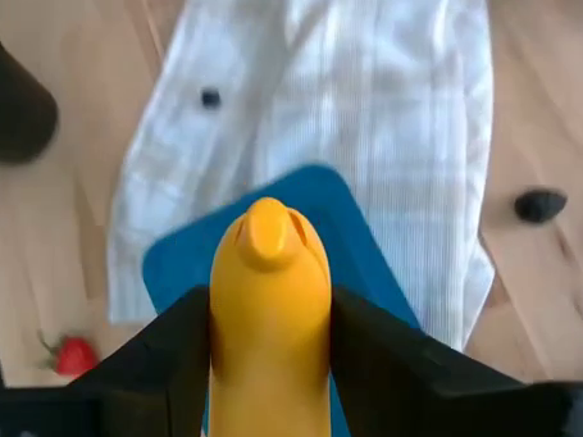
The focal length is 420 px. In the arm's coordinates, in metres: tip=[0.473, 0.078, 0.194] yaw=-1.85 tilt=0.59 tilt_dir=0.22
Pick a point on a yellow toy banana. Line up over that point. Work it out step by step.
Yellow toy banana: at (268, 327)
Going straight down, the gripper lands at: (273, 302)
Gap right in the image ≈ 0.004 m
Gap up in the image ≈ -0.005 m
Image right, in the arm's axes = (cos(yaw), sin(yaw)) = (cos(-1.85), sin(-1.85)) = (-0.276, -0.961)
Image up, in the arm's axes = (-sin(yaw), cos(yaw)) = (0.961, -0.276)
Move = gap right × image right + gap up × image up = 0.004 × (-0.276, -0.961) + (-0.005) × (0.961, -0.276) = (-0.006, -0.002) m
Goal = tip + move = (0.473, 0.078) + (-0.006, -0.002) = (0.467, 0.076) m
Distance to move = √((-0.006)² + (-0.002)²) = 0.006 m
Lined up before the move (within 0.02 m)? 0.006 < 0.02, so yes
